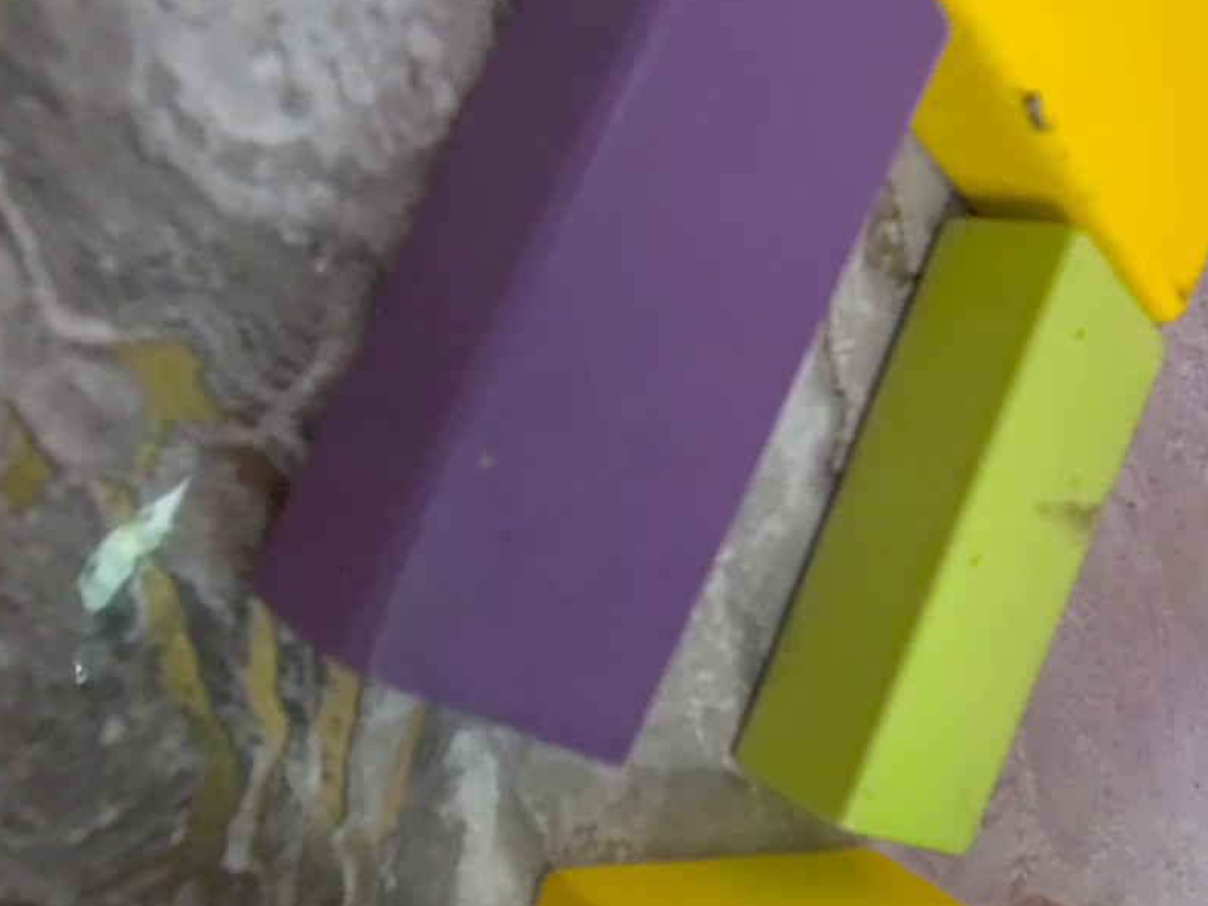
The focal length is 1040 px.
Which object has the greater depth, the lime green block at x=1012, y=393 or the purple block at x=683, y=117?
The lime green block.
